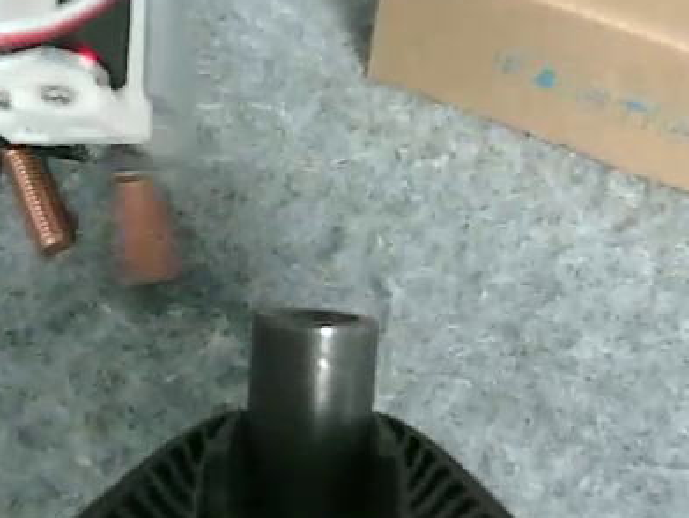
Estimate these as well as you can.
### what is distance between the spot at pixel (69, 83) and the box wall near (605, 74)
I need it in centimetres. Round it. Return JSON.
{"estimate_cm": 12}

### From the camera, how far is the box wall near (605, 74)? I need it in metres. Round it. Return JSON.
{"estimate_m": 0.19}

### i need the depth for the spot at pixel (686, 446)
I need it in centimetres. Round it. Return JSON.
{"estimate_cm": 19}

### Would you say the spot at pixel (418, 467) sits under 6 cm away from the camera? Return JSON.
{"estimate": false}

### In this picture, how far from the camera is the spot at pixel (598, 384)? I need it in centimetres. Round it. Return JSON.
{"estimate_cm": 20}

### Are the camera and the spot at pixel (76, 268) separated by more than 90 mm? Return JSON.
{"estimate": true}

